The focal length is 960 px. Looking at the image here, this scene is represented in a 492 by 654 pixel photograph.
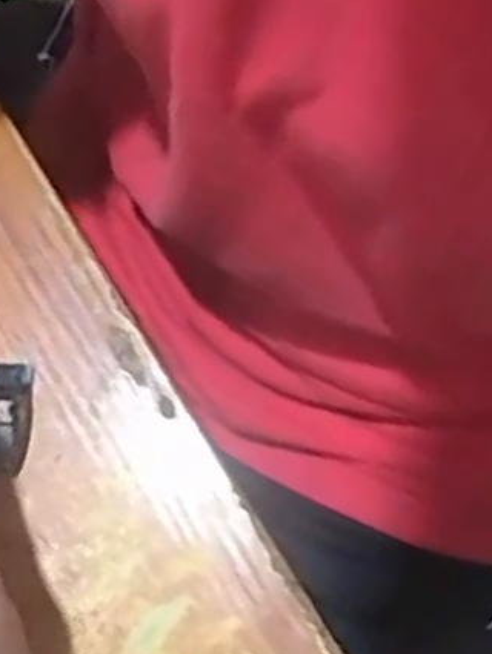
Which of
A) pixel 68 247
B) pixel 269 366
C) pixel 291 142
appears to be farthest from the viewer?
pixel 269 366

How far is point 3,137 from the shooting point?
0.396 m

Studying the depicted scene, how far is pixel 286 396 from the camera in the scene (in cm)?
45.0

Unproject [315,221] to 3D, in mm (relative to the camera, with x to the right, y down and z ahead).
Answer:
(23, -34, 319)

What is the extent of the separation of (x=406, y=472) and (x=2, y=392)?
176 millimetres

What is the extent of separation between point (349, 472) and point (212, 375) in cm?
8.2

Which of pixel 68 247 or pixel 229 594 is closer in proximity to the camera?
pixel 229 594

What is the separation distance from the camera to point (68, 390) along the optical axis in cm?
36.6

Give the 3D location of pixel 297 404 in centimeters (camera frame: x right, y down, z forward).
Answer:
(2.4, 3.6, 44.7)

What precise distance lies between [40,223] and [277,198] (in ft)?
0.380

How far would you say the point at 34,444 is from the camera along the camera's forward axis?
1.175 feet

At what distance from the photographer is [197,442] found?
0.358m

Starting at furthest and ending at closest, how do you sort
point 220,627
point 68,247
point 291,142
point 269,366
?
point 269,366 > point 68,247 > point 220,627 > point 291,142

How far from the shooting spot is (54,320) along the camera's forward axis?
1.236 ft

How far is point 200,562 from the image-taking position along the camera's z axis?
34.5 cm

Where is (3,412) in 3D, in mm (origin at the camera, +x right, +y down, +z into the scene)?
(-90, 32, 360)

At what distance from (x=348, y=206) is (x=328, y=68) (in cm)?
5.1

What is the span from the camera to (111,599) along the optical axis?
0.340 meters

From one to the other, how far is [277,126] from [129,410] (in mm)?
128

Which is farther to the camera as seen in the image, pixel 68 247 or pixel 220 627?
pixel 68 247

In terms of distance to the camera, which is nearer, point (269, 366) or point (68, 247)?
point (68, 247)

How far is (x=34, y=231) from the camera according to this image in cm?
38.8

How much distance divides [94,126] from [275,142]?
20.1 centimetres
